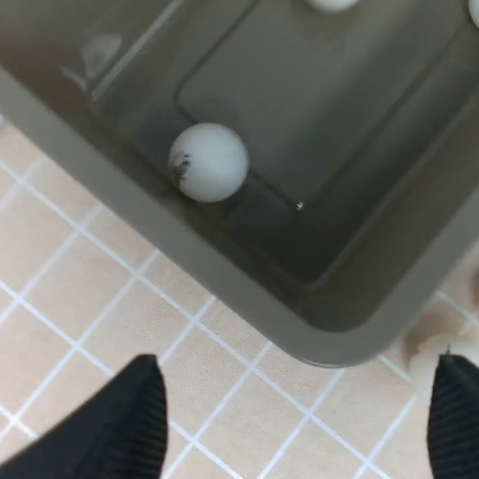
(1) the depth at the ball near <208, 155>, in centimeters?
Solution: 29.9 cm
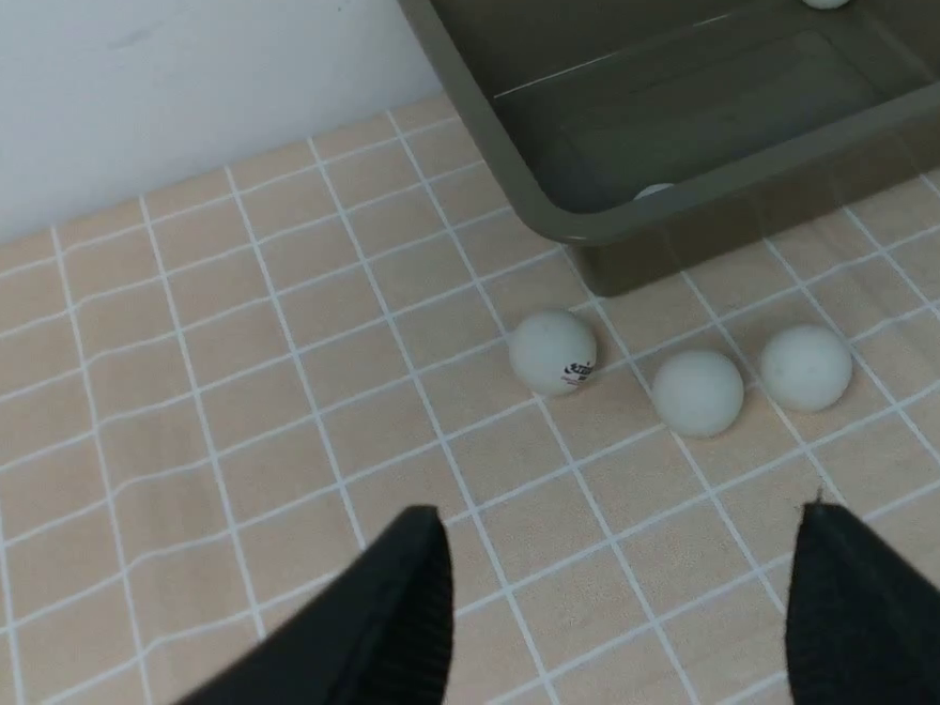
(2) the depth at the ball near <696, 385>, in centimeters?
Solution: 41.2 cm
